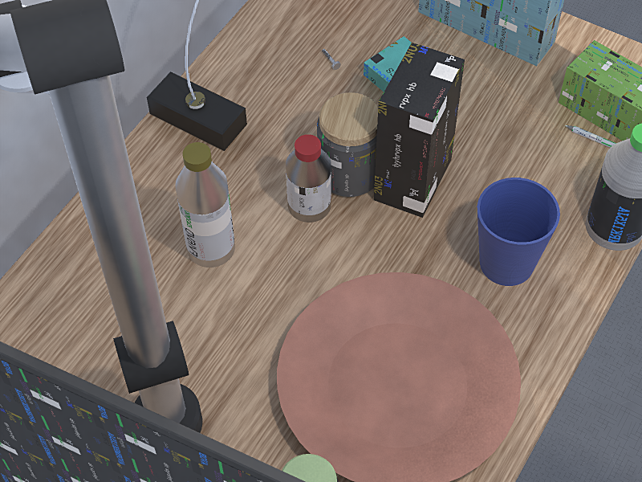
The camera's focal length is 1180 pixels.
Query: Which object, the spot at pixel <9, 102> or the spot at pixel <448, 418>, has more distance to the camera?
(A) the spot at pixel <9, 102> (B) the spot at pixel <448, 418>
Result: A
Query: Would you say the plate seen at <399, 379> sits under 2.4 m away from the camera?
(A) Yes (B) No
Result: A
Query: How far is the bottle seen at <308, 180> from me, looking through this camera?
(A) 0.7 m (B) 0.5 m (C) 0.9 m (D) 1.4 m
Result: D
Query: What's the range from the camera to the cup seen at <514, 222>?
(A) 1.4 m (B) 0.7 m
Result: A
Query: Give the depth of the spot at pixel <371, 369> relative to the camera.
(A) 0.8 m (B) 1.3 m
Result: B
Query: In this picture, how far from the camera is the spot at pixel <306, 210>?
(A) 1.4 m (B) 2.1 m (C) 1.0 m
Result: A
Query: what depth is the spot at pixel <133, 395> at
(A) 2.3 m (B) 1.3 m (C) 4.1 m
Result: B
Query: distance from camera to the spot at pixel <190, 422>?
(A) 1.2 m (B) 2.6 m
Result: A
